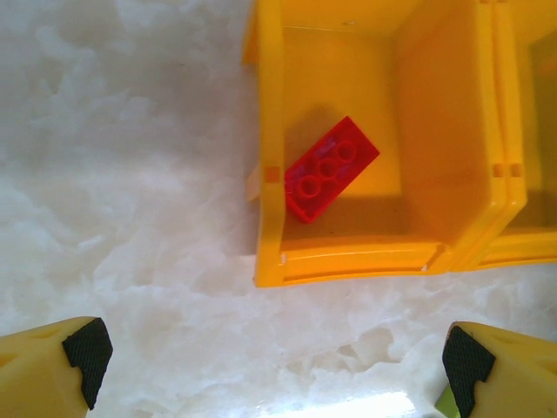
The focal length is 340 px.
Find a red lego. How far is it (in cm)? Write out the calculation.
Position in the image: (331, 170)
Opposite edges: (307, 152), (344, 189)
Apparent size = sqrt((344 - 307)**2 + (189 - 152)**2) = 52 px
True size ~ 3.2 cm
Distance from the camera = focal length * true size / apparent size = 340 * 3.2 / 52 = 20.9 cm
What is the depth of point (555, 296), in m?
0.262
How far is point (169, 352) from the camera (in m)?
0.207
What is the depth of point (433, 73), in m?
0.208
